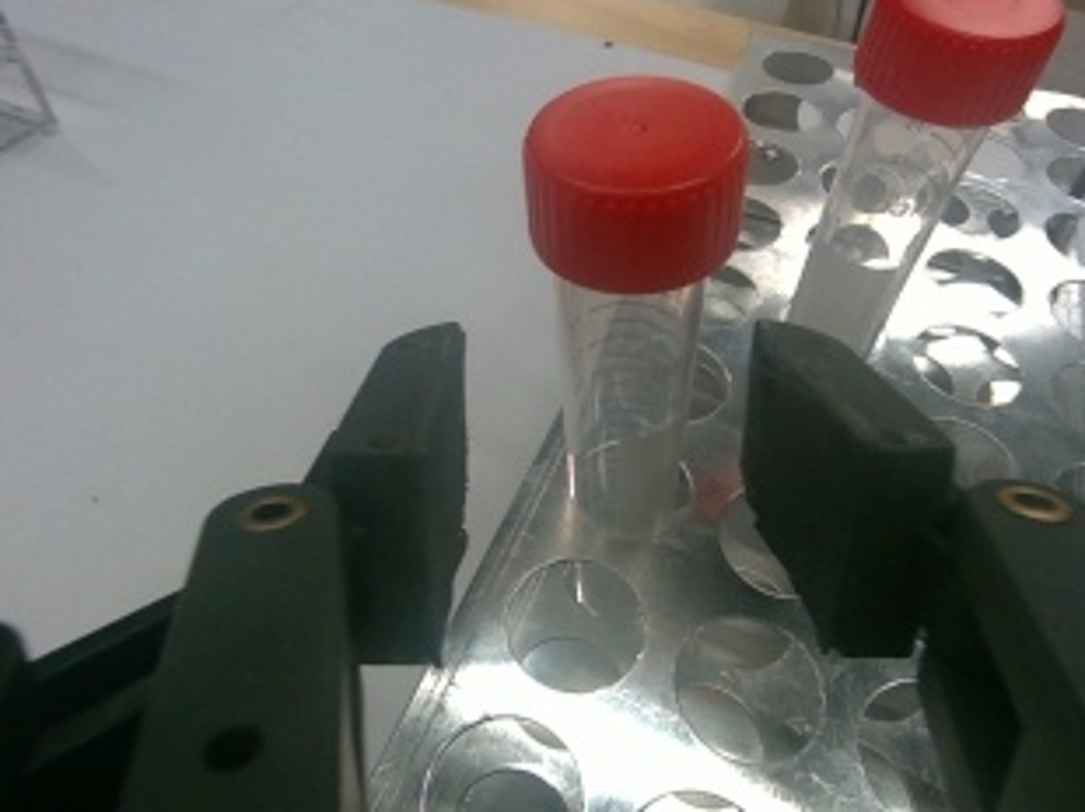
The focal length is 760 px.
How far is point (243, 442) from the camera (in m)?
0.205
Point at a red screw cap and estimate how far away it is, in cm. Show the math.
Position in the image: (638, 138)
Edge pixels: (526, 185), (743, 185)
Apparent size = 743 − 526 = 217 px
Real size ≈ 1.9 cm
Depth = focal length × real size ÷ apparent size = 760 × 1.9 ÷ 217 = 6.7 cm
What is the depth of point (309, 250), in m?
0.255
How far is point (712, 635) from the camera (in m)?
0.102
